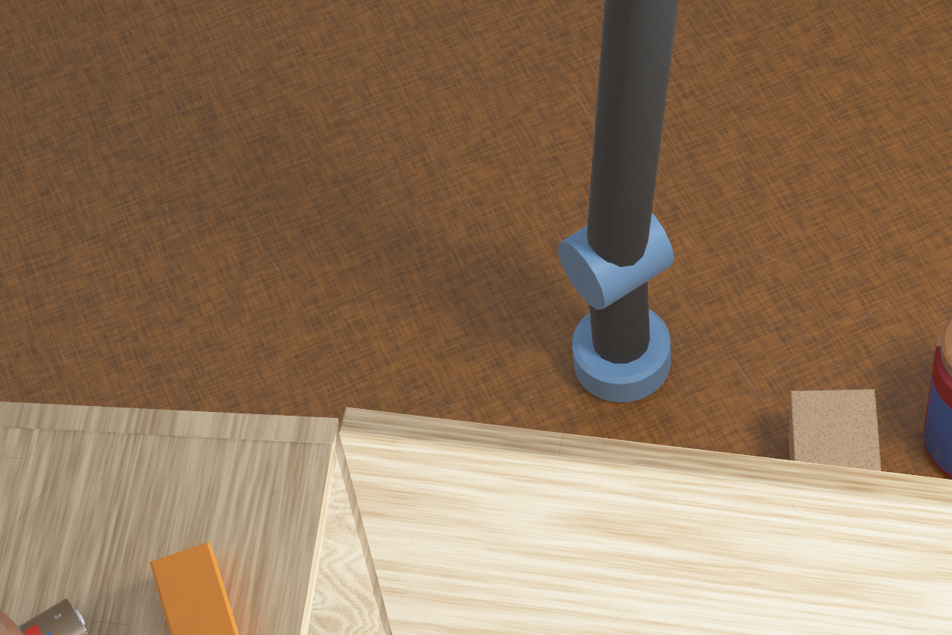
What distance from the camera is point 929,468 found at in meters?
1.73

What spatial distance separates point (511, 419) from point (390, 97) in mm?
356

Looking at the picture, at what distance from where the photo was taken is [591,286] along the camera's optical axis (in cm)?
166.7

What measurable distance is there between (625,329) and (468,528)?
65.1cm

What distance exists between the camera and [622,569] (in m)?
1.10

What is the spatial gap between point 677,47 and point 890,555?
1.02 m

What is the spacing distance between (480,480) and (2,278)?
37.62 inches

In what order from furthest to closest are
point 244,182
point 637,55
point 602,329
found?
point 244,182 > point 602,329 > point 637,55

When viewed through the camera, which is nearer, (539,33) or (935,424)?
(935,424)

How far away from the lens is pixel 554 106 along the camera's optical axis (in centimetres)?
196.4

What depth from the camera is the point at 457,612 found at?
3.850 feet

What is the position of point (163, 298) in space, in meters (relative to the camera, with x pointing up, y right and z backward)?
(0.016, -0.261, -1.884)

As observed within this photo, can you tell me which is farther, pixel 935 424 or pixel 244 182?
pixel 244 182

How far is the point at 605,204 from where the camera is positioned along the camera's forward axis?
5.194ft

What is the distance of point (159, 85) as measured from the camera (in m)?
2.02

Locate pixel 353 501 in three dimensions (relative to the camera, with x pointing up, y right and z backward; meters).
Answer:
(-0.089, -0.059, -1.091)

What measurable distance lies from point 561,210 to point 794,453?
1.115 feet

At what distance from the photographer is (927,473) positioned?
5.664 feet

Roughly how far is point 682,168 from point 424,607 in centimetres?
81.3

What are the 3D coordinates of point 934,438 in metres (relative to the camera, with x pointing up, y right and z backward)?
(-0.091, 0.346, -1.699)

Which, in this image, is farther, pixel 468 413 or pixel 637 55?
pixel 468 413

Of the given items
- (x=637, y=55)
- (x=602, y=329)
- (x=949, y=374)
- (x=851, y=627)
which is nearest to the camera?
(x=851, y=627)

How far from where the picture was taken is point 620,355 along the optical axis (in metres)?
1.76
